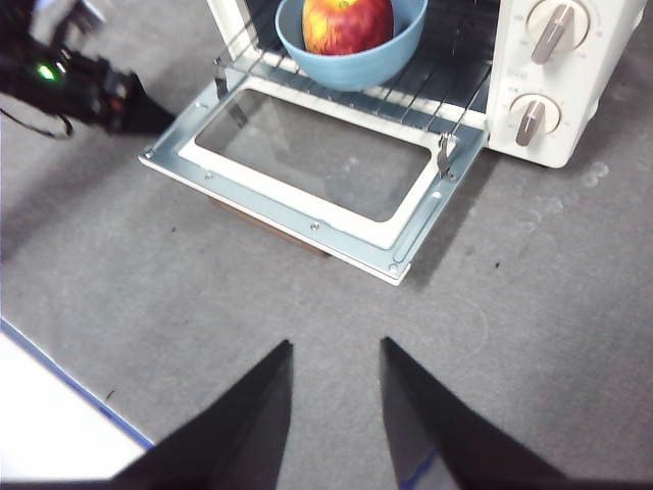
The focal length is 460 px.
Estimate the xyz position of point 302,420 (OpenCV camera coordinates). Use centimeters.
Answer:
(-2.4, 13.0, 34.0)

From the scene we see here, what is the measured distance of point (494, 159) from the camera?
1.421 ft

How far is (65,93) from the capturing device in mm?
443

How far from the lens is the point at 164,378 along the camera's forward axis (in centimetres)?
37.5

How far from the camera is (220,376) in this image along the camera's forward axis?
0.37 metres

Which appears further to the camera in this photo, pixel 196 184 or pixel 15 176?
pixel 15 176

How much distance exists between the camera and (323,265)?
15.96 inches

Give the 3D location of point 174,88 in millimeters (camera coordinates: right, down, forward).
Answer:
(-195, -190, 566)

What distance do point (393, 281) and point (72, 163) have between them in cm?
40.5

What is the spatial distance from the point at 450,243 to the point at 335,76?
6.64 inches

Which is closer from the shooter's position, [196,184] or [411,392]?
[411,392]

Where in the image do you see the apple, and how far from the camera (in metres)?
[347, 25], 0.350 metres

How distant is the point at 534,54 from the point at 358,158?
0.20 meters

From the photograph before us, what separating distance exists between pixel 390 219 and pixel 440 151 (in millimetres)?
73

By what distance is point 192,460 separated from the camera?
2.76 inches

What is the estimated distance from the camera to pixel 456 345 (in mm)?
350

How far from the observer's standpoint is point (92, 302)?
425 millimetres

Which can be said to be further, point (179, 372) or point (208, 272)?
point (208, 272)
